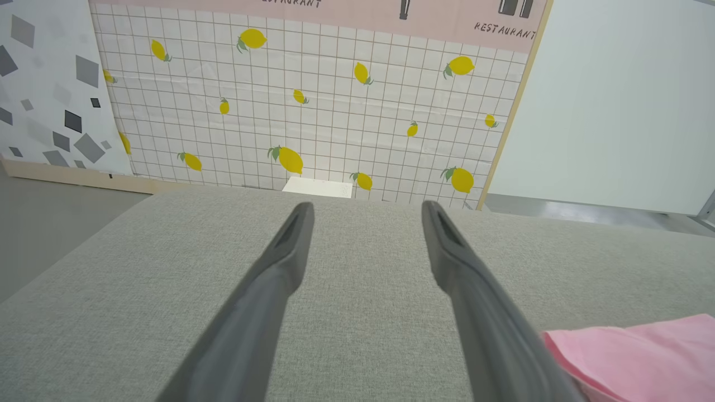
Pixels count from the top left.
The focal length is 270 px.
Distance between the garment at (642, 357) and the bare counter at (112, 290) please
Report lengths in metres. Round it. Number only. 0.43
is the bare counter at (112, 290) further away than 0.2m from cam yes
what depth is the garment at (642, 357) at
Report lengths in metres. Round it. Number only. 0.18
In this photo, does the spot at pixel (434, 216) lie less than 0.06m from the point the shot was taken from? no
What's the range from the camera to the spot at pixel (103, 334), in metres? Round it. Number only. 0.20
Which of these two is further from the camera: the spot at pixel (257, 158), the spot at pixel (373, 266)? spot at pixel (257, 158)
